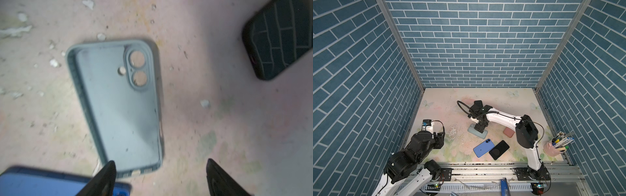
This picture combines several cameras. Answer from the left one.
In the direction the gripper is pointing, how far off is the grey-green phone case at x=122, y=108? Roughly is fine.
5 centimeters.
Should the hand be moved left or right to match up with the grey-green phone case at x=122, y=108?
Left.
